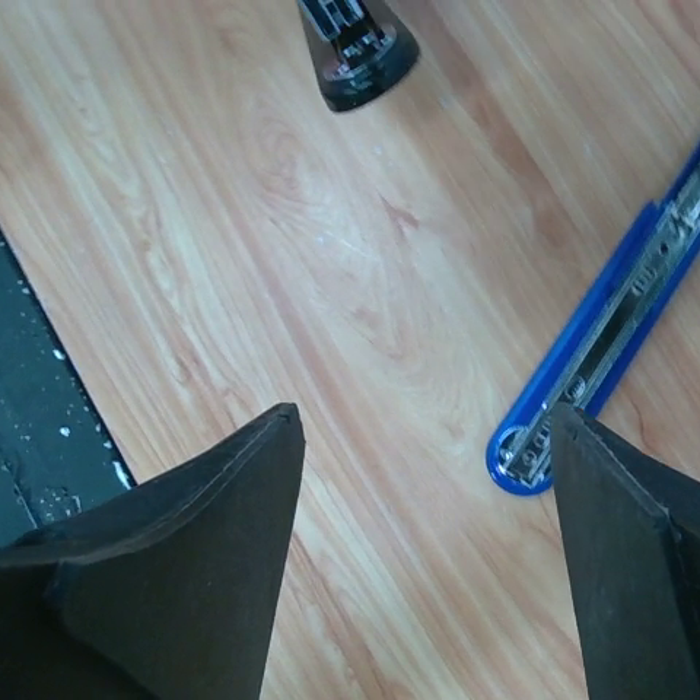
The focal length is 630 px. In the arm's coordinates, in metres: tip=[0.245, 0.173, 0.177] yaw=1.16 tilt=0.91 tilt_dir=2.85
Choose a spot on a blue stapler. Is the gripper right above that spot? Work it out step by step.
Blue stapler: pixel (584, 365)
Going straight down, the gripper lands at: (465, 390)
Error right in the picture ~ 0.055 m
Error up in the picture ~ 0.012 m
Picture right, in the arm's axes = (cos(yaw), sin(yaw)) = (cos(1.16), sin(1.16)) = (0.399, 0.917)
Picture up, in the arm's axes = (-sin(yaw), cos(yaw)) = (-0.917, 0.399)
Move = error right * picture right + error up * picture up = 0.055 * (0.399, 0.917) + 0.012 * (-0.917, 0.399) = (0.011, 0.055) m
Goal = tip + move = (0.245, 0.173) + (0.011, 0.055) = (0.256, 0.228) m
Length of the move = sqrt(0.011**2 + 0.055**2) = 0.056 m
Lined up (within 0.02 m)? 0.056 >= 0.02, so no
